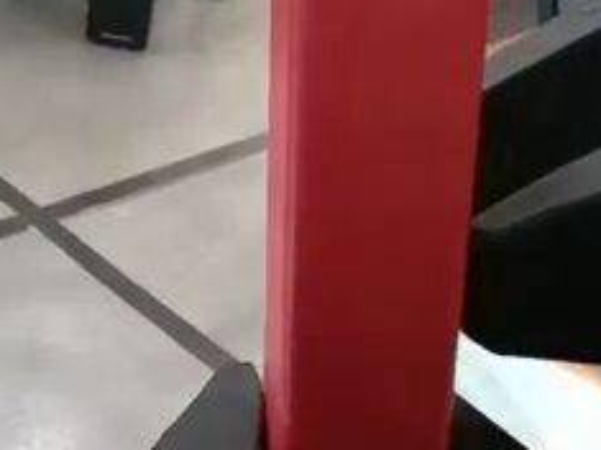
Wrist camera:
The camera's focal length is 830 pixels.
point (26, 228) range from camera ... 86in
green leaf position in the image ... can't see any green leaf
distance the red bar at (374, 180) to point (141, 100) ... 122in
camera depth of point (482, 251) ... 3in
